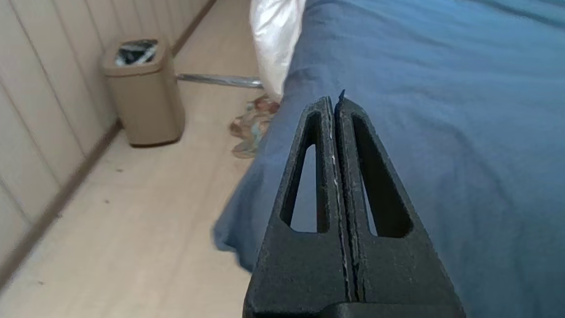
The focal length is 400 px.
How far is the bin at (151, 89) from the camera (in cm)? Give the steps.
Physical span ≈ 15.6 cm
Edge pixels: (113, 98), (176, 84)
Apparent span = √((176 − 113)² + (98 − 84)²) = 65 px
Distance = focal length × physical span ÷ apparent span = 400 × 15.6 ÷ 65 = 96.0 cm
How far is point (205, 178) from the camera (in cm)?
97.0
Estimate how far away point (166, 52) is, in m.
1.02
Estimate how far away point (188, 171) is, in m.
0.99
